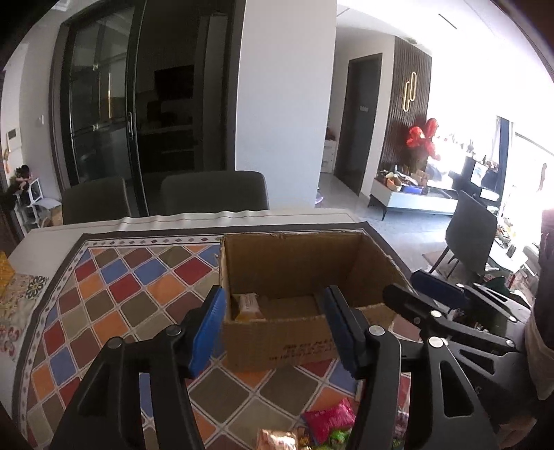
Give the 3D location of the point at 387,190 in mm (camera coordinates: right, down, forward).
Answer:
(1265, -503, 2100)

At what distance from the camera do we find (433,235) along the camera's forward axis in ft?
6.946

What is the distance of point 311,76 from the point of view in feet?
3.448

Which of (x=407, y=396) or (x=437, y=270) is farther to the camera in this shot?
(x=437, y=270)

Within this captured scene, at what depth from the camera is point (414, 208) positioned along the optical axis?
2238 mm

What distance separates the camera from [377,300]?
0.964 feet

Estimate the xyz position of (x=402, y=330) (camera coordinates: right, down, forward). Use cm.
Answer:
(25.2, 18.5, 33.4)

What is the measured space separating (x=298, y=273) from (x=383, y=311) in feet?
0.547

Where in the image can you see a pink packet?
[331, 421]

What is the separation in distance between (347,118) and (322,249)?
3431mm

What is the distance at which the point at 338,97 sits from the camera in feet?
9.584

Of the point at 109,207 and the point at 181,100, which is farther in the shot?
the point at 181,100

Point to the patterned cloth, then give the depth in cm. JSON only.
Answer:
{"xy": [132, 294], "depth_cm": 35.9}

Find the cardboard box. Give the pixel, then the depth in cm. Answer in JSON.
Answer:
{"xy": [294, 277], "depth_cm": 35.8}

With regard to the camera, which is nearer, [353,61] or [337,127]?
[353,61]

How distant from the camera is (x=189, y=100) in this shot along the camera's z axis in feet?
8.482

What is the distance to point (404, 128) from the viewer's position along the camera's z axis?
1.990 meters

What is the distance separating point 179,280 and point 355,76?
3.644 m

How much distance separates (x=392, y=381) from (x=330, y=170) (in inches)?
150.32

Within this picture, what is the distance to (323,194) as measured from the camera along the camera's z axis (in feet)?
9.033
